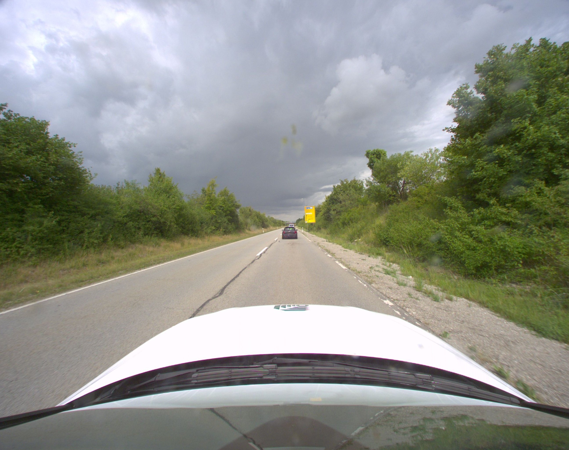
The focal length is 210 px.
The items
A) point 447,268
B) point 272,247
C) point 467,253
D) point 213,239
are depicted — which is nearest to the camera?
point 467,253

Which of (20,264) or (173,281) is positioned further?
(20,264)

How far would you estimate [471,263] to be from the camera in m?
6.26

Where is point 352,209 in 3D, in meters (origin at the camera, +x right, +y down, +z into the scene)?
(7.81, -1.72, 26.16)

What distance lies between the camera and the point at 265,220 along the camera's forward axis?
259ft

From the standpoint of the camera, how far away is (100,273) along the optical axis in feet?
24.5

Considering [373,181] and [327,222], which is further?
[327,222]

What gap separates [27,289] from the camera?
5.81 m

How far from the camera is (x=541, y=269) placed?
5.27 meters

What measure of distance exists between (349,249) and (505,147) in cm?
945

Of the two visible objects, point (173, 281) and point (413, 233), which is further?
point (413, 233)

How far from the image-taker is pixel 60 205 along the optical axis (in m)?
10.0

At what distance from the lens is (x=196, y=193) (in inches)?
1205

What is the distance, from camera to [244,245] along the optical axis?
17.1 meters

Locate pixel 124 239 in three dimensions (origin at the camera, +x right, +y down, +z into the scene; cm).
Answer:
(-967, 93, 1258)

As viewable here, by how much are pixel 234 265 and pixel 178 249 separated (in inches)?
372

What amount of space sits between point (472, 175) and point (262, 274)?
8.01 meters

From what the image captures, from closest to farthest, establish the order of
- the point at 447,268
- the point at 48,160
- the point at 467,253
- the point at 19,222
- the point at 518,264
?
the point at 518,264 < the point at 467,253 < the point at 447,268 < the point at 19,222 < the point at 48,160

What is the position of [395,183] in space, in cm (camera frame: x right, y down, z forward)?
(1052, -395, 2097)

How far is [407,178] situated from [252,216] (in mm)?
49881

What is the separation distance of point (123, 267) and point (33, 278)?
2.48 m

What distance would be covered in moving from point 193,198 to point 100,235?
2082 cm

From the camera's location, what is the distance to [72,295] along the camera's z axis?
4950mm
